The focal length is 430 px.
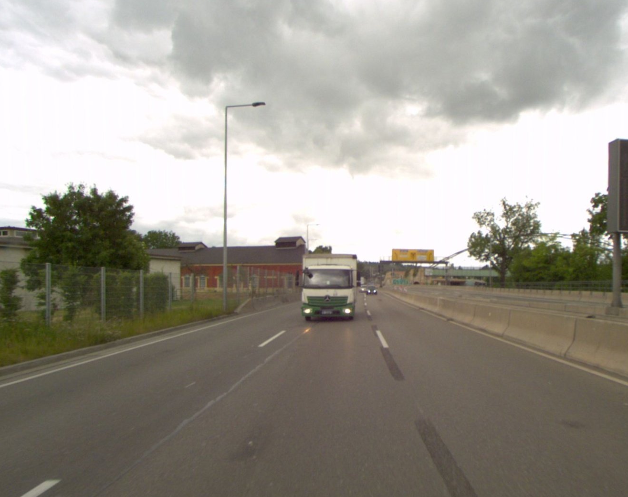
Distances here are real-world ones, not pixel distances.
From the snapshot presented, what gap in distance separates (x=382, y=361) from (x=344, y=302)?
982cm

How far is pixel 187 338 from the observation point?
14.6 metres

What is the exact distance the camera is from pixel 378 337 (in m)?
12.8

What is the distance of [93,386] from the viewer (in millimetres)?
7908

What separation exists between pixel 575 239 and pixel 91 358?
1741 inches

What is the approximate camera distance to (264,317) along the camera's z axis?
77.6 ft

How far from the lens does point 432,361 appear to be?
8545 mm

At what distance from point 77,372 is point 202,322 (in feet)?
33.1

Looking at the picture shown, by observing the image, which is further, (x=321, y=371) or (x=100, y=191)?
(x=100, y=191)

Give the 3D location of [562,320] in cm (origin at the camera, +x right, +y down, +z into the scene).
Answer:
(525, 150, 850)

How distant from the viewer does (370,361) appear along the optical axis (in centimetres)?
890

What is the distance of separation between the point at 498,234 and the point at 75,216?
62612mm

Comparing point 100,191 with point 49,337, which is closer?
point 49,337

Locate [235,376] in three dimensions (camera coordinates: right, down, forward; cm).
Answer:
(-147, 247, 836)

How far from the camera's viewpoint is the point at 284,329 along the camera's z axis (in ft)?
55.4

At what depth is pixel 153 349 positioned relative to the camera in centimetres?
1228

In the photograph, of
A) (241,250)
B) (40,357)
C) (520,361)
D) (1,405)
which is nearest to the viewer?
(1,405)

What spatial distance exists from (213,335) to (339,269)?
629cm

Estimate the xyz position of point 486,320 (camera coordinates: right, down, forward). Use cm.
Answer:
(566, 234, 1347)

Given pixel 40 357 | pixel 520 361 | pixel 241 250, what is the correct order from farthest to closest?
pixel 241 250 → pixel 40 357 → pixel 520 361

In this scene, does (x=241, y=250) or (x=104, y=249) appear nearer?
(x=104, y=249)

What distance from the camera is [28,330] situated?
11.5 meters

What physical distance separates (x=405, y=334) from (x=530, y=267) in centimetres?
4572
